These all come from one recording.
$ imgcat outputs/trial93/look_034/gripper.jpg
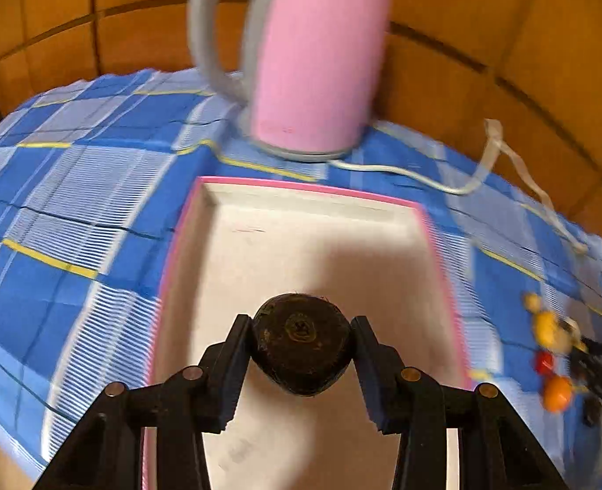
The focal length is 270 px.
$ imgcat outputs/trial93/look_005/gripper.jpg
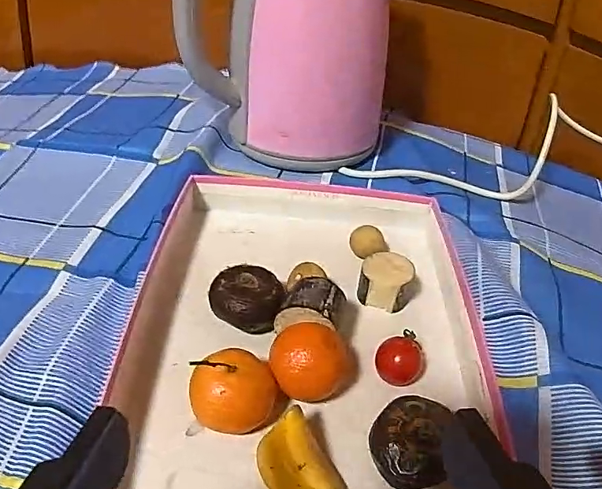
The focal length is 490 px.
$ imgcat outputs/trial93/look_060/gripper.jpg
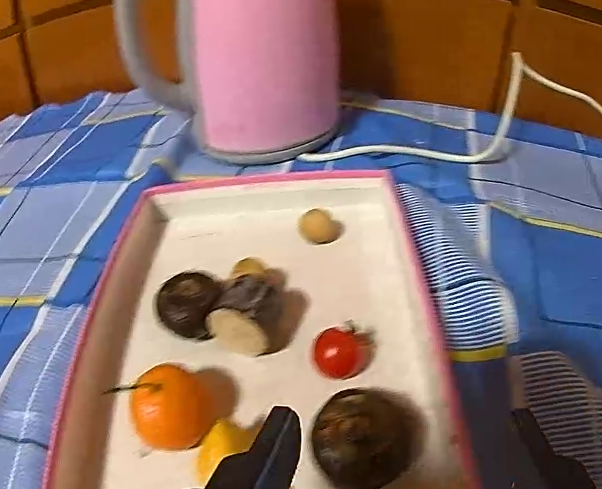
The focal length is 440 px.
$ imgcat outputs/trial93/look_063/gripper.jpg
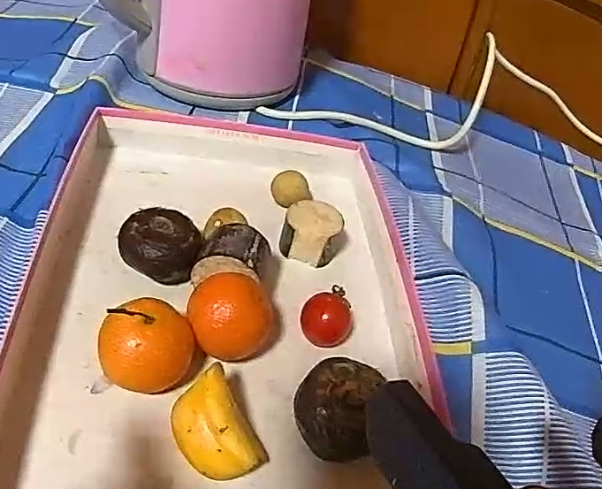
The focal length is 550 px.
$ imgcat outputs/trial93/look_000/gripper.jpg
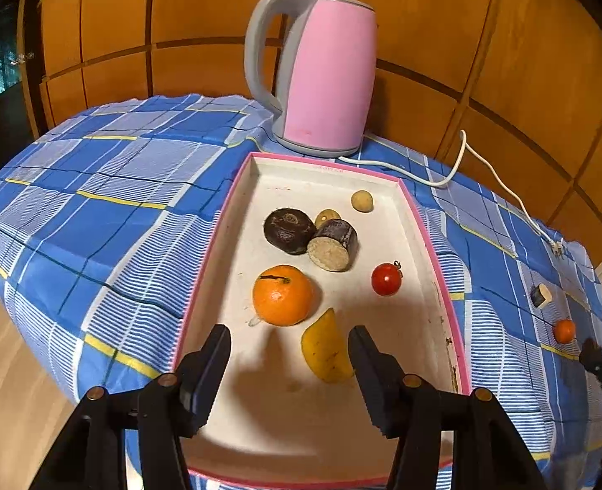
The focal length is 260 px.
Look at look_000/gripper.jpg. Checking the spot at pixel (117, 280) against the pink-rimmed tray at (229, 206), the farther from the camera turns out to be the pink-rimmed tray at (229, 206).
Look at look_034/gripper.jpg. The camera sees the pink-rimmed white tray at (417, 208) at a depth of 216 mm.
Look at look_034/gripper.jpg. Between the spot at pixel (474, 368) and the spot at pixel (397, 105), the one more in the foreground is the spot at pixel (474, 368).
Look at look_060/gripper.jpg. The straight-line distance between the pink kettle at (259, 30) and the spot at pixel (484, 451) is 325 mm.
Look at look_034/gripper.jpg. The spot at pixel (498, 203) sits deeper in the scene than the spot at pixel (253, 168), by 69 mm.
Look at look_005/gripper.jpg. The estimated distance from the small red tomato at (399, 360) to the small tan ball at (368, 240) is 106 mm.
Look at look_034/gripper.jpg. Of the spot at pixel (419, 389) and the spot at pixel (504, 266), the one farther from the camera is the spot at pixel (504, 266).
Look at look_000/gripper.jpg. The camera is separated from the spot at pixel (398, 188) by 288 mm.
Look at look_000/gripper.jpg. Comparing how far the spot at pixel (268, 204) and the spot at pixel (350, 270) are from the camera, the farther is the spot at pixel (268, 204).
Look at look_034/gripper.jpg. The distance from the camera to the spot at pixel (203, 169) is 230 mm.
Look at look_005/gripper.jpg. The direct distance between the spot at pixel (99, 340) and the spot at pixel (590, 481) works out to 284 mm.
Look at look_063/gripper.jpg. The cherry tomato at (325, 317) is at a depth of 256 mm.
